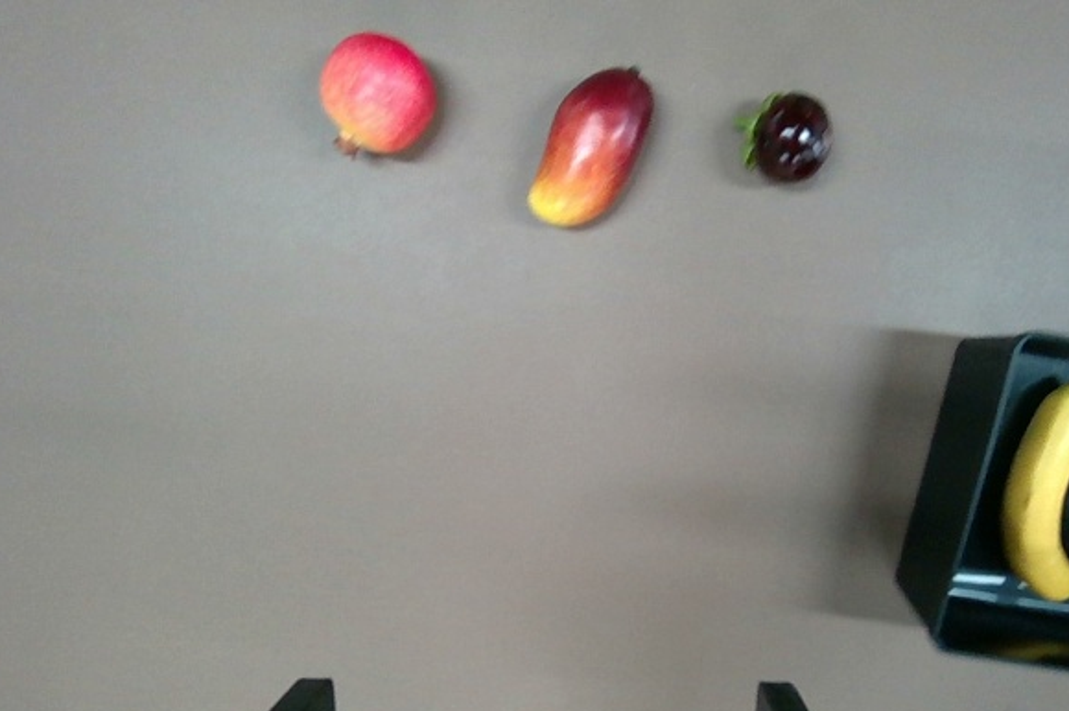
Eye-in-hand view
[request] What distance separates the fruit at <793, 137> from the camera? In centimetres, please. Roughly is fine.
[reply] around 50 cm
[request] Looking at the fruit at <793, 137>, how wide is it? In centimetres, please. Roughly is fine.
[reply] around 6 cm
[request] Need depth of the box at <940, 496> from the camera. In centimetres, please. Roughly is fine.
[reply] around 56 cm
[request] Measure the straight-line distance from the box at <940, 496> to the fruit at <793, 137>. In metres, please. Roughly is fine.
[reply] around 0.30 m
